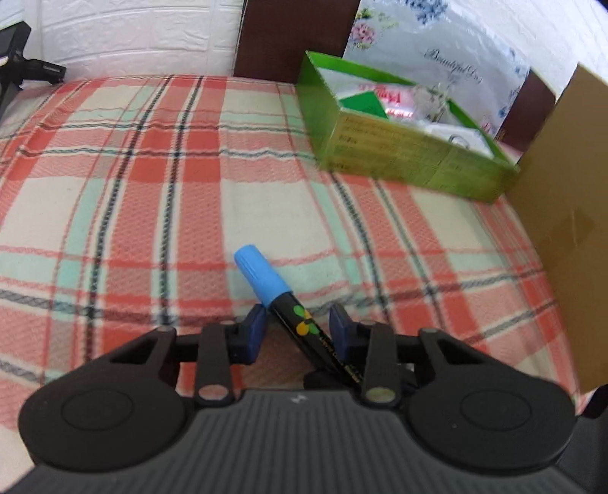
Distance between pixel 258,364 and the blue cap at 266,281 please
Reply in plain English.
distance from pixel 258,364 to the blue cap at 266,281 is roughly 4.7 cm
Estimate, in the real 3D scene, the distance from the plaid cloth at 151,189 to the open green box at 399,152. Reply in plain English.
The real-world distance between the plaid cloth at 151,189 and the open green box at 399,152 is approximately 22.6 cm.
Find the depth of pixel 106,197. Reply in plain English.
Seen from the camera, pixel 106,197 lies at a depth of 18.6 cm.
